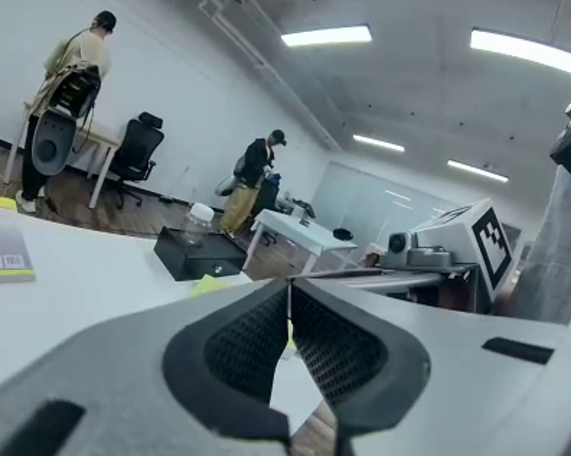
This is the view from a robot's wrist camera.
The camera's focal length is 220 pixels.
The nearer to the camera, of the surface at 231,136 and the surface at 101,196, is the surface at 101,196.
From where the picture was taken, the surface at 290,45 is about 2.2 m away.
The surface at 120,127 is at a depth of 2.3 m.
